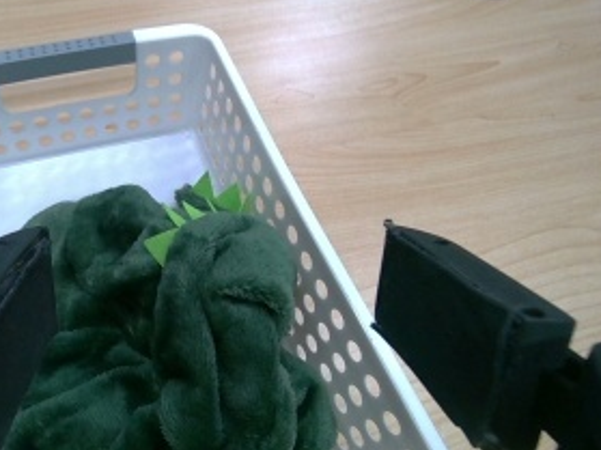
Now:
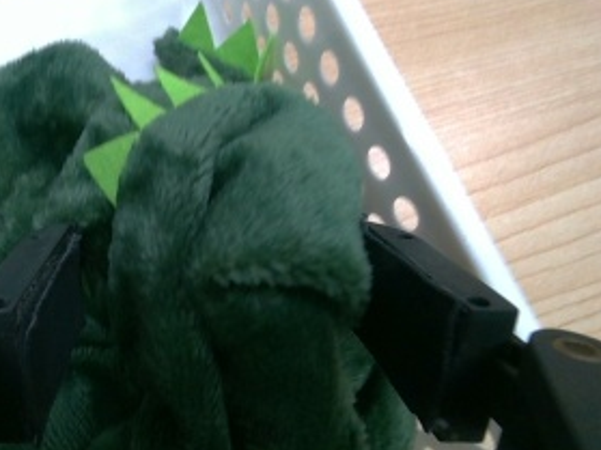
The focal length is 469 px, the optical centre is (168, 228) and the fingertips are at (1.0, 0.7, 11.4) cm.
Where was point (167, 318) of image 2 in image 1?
[190, 315]
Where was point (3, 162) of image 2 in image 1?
[87, 247]
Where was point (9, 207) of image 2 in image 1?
[90, 272]
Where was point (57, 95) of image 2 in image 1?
[125, 212]
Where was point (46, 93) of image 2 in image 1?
[118, 210]
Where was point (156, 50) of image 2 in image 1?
[176, 196]
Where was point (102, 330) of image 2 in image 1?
[137, 354]
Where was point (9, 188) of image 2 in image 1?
[89, 262]
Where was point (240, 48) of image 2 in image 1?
[230, 198]
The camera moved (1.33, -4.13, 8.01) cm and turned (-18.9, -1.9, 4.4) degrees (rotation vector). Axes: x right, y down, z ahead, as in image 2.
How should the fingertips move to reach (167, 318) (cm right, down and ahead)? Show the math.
In image 1: (190, 315)
Lens distortion: small
With the camera's turn undone = (190, 315) rotated by (18.9, 1.9, -4.4) degrees = (206, 156)
Shift in y = 156 - 318 = -162 px
Pixels from centre = 156 - 228 = -72 px
Depth = (focal length * move down - pixels from centre * move ahead) / shift = (469 * (-4.13) - (-72) * 8.01) / (-162) = (-1936.97 - (-576.72)) / (-162) = -1360.25 / (-162) = 8.4 cm
Right of the camera = (x - centre x) * depth / focal length = (167 - 168) * 8.4 / 469 = 0.0 cm
Down from the camera = (y - centre y) * depth / focal length = (318 - 228) * 8.4 / 469 = 1.6 cm
Offset = (right, down, depth) - fingertips = (0.0, 1.6, 8.4) - (1.0, 0.7, 11.4) = (-1.0, 0.9, -3.0) cm
Between the fingers? maybe
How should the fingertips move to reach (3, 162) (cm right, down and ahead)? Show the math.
In image 1: (87, 247)
Lens distortion: small
With the camera's turn undone = (87, 247) rotated by (18.9, 1.9, -4.4) degrees = (96, 95)
Shift in x = 96 - 3 = 93 px
Pixels from centre = 96 - 168 = -72 px
Depth = (focal length * move right - pixels from centre * move ahead) / shift = (469 * 1.33 - (-72) * 8.01) / 93 = (623.77 - (-576.72)) / 93 = 1200.49 / 93 = 12.9 cm
Right of the camera = (x - centre x) * depth / focal length = (3 - 168) * 12.9 / 469 = -4.5 cm
Down from the camera = (y - centre y) * depth / focal length = (162 - 228) * 12.9 / 469 = -1.8 cm
Offset = (right, down, depth) - fingertips = (-4.5, -1.8, 12.9) - (1.0, 0.7, 11.4) = (-5.5, -2.5, 1.5) cm
Between the fingers? no
